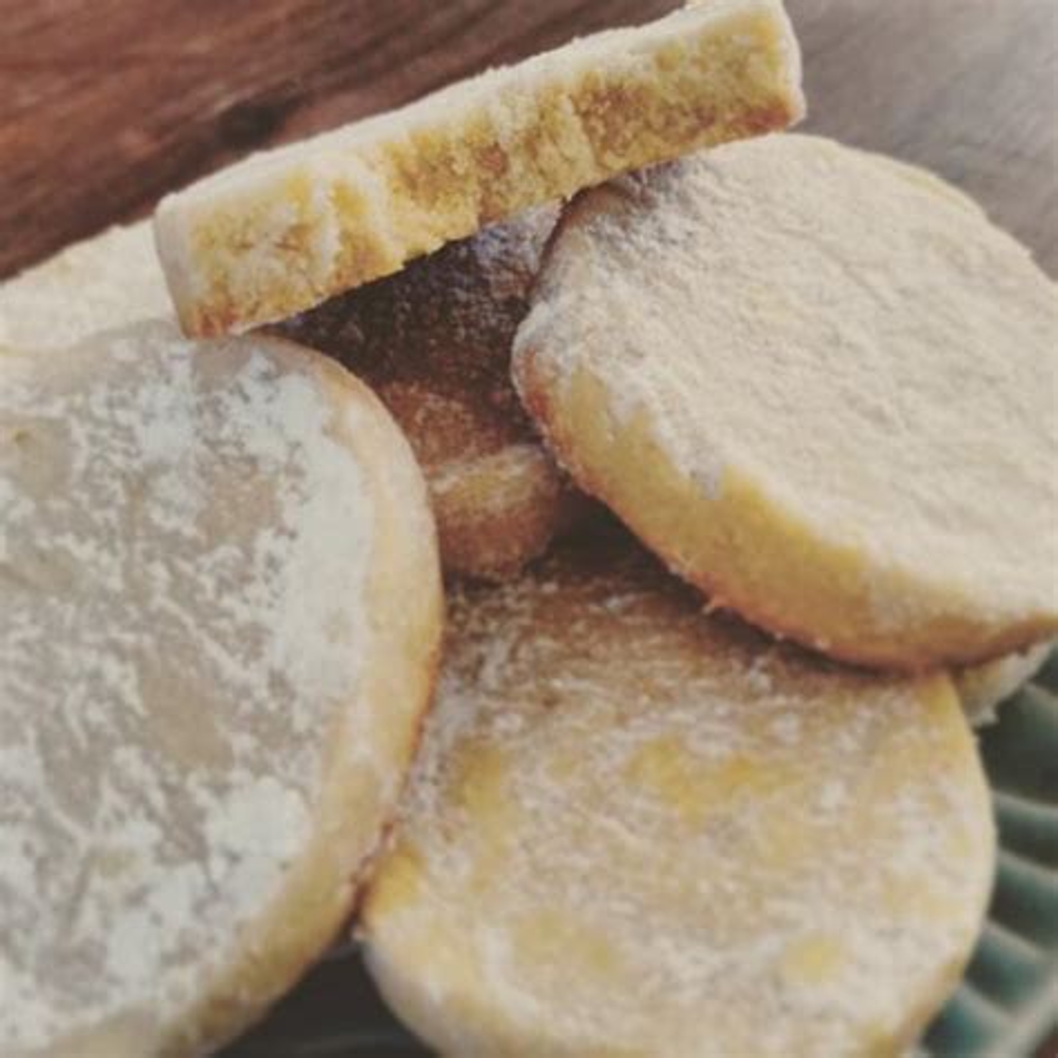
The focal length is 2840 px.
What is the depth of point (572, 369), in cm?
25.0
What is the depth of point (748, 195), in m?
0.271
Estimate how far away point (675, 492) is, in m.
0.244
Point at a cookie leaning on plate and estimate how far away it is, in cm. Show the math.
Pixel: (458, 389)
Opposite edges: (422, 260), (512, 572)
Span in pixels = √((512 − 422)² + (572 − 260)²) = 325 px
Actual span ≈ 3.1 cm
Distance from the camera = focal length × actual span ÷ span in pixels = 2840 × 3.1 ÷ 325 = 27.1 cm
